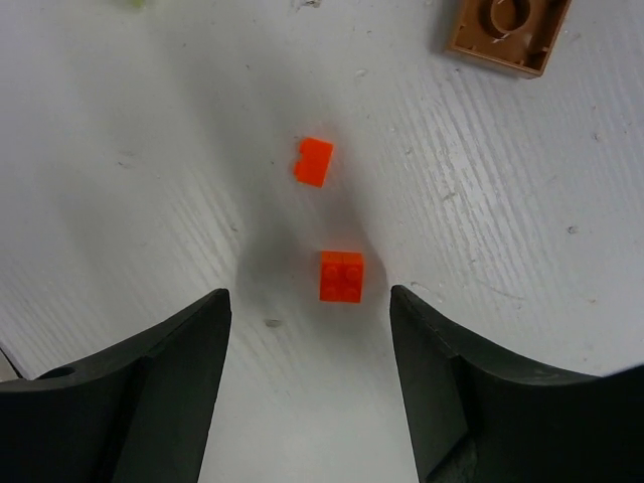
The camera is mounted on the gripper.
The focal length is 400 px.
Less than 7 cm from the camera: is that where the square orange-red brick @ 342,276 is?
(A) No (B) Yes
(A)

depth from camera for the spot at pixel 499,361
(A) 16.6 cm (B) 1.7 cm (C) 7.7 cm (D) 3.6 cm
(C)

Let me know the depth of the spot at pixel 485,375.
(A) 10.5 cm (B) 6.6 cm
(B)

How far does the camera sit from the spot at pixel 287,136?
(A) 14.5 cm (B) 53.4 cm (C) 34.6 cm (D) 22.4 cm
(A)

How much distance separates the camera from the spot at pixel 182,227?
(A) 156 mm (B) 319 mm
(A)

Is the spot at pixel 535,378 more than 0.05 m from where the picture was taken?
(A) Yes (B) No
(A)

